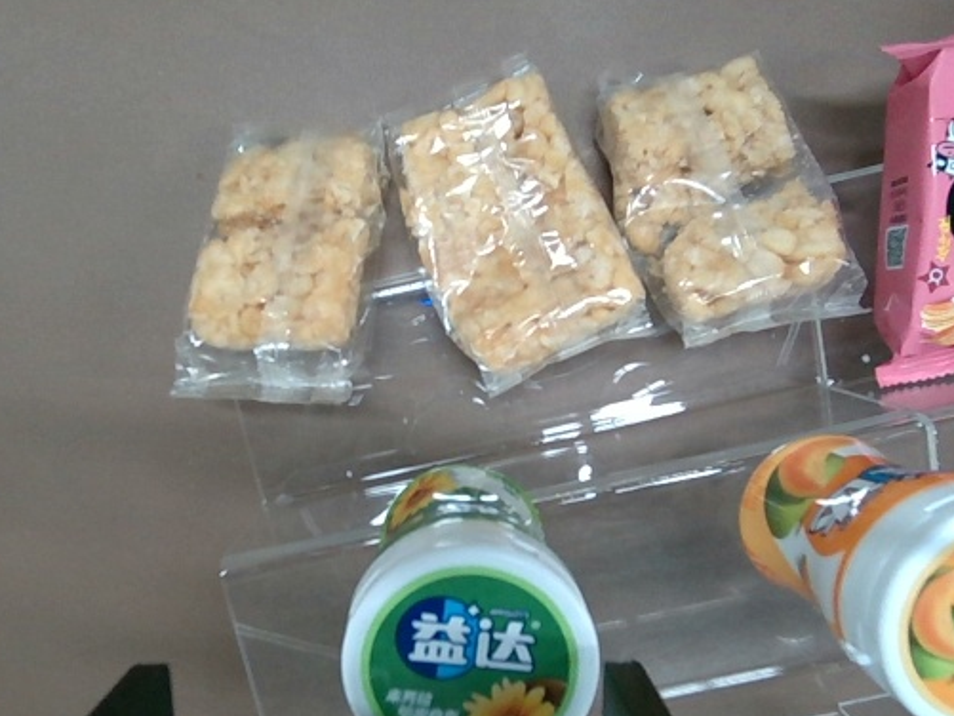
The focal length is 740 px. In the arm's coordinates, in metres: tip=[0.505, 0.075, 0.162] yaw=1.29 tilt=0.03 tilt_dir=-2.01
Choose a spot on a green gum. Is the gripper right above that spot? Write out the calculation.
Green gum: pixel (467, 642)
Spot straight below the gripper: (394, 670)
Offset right in the picture ≈ 0.015 m
Offset up in the picture ≈ 0.006 m
Picture right, in the arm's axes = (cos(yaw), sin(yaw)) = (cos(1.29), sin(1.29)) = (0.277, 0.961)
Picture up, in the arm's axes = (-sin(yaw), cos(yaw)) = (-0.961, 0.277)
Move = offset right * picture right + offset up * picture up = 0.015 * (0.277, 0.961) + 0.006 * (-0.961, 0.277) = (-0.002, 0.016) m
New position = tip + move = (0.505, 0.075) + (-0.002, 0.016) = (0.503, 0.091) m
Distance to move = sqrt((-0.002)^2 + 0.016^2) = 0.016 m
Lined up (within 0.02 m)? 0.016 < 0.02, so yes
